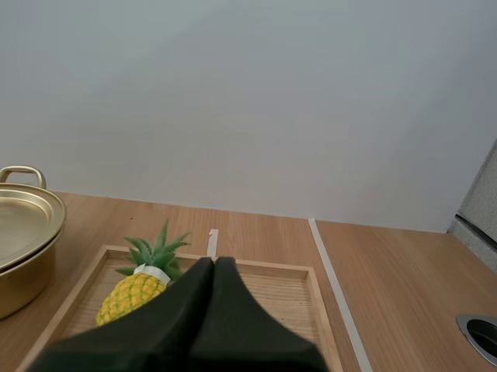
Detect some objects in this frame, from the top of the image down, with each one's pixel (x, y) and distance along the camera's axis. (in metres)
- gold metal pot: [33, 219], 0.311 m
- yellow toy pineapple: [158, 266], 0.299 m
- wooden tray: [291, 294], 0.353 m

